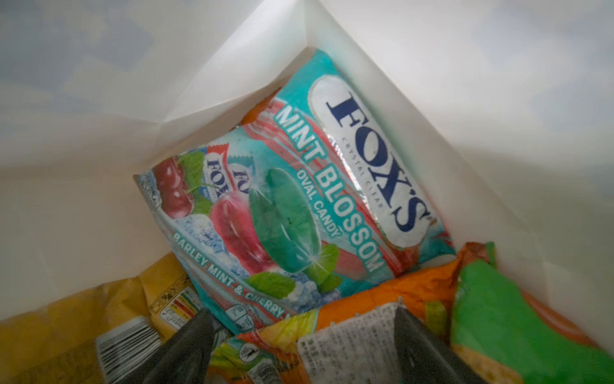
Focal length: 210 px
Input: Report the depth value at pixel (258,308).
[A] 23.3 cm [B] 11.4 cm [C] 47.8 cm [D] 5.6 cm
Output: [B] 11.4 cm
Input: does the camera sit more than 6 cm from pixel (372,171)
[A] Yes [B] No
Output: [A] Yes
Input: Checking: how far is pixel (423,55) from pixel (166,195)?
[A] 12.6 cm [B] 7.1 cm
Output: [A] 12.6 cm
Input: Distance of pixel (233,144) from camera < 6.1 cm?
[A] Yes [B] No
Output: [B] No
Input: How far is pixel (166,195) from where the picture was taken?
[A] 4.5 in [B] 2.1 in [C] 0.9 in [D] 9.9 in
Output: [A] 4.5 in
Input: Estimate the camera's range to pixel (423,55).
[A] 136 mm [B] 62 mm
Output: [B] 62 mm
